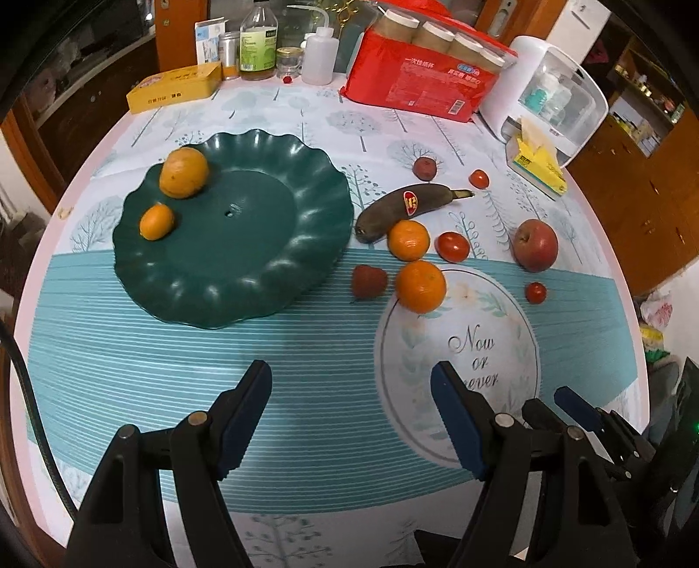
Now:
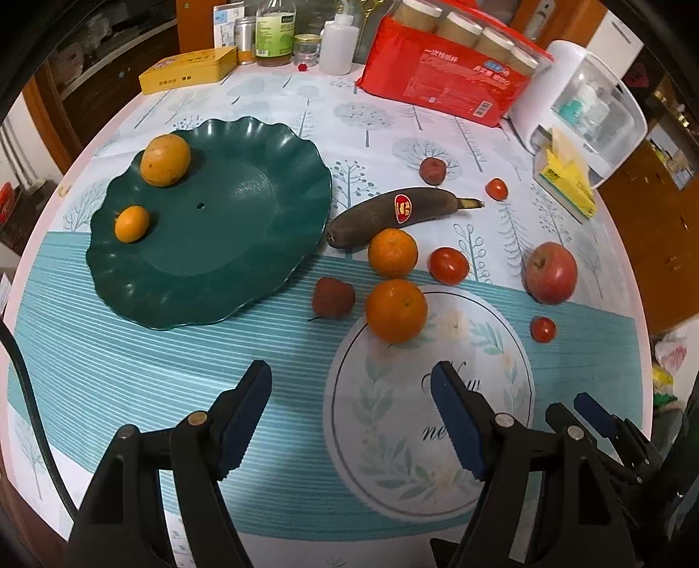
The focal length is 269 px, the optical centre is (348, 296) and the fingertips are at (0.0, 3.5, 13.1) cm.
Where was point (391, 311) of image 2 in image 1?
[418, 288]
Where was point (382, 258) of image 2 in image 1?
[402, 245]
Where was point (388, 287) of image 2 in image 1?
[411, 269]
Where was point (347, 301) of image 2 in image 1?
[381, 283]
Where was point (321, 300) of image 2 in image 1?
[359, 285]
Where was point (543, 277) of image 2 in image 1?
[530, 249]
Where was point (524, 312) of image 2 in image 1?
[518, 280]
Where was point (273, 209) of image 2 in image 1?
[296, 212]
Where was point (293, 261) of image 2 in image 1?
[332, 253]
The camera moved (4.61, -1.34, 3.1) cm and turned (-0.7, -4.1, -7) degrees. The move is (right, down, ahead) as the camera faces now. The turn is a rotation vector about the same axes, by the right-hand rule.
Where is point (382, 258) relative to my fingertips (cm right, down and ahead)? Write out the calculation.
Match in image 1: (402, 245)
Lens distortion: small
With the camera's turn undone = (402, 245) rotated by (0.7, 4.1, 7) degrees = (429, 249)
Shift in x = 429 - 382 = 47 px
Pixels from centre = 429 - 348 = 81 px
Depth = (focal length * move right - pixels from centre * move ahead) / shift = (269 * 4.61 - 81 * 3.1) / 47 = (1240.09 - 251.1) / 47 = 988.99 / 47 = 21.0 cm
Right of the camera = (x - centre x) * depth / focal length = (382 - 348) * 21.0 / 269 = 2.7 cm
Down from the camera = (y - centre y) * depth / focal length = (258 - 296) * 21.0 / 269 = -3.0 cm
From the fingertips = (right, down, depth) - fingertips = (2.7, -3.0, 21.0) - (0.0, 3.5, 13.1) = (2.7, -6.5, 7.9) cm
Would the fingertips close on that exact spot? no
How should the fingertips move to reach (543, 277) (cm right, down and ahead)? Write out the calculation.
Match in image 1: (530, 249)
Lens distortion: too large to triangulate
Depth ~ 21.5 cm
Right of the camera ~ 19.4 cm
Down from the camera ~ -1.9 cm
From the fingertips = (right, down, depth) - fingertips = (19.4, -1.9, 21.5) - (0.0, 3.5, 13.1) = (19.4, -5.4, 8.4) cm
Would the fingertips close on that exact spot? no
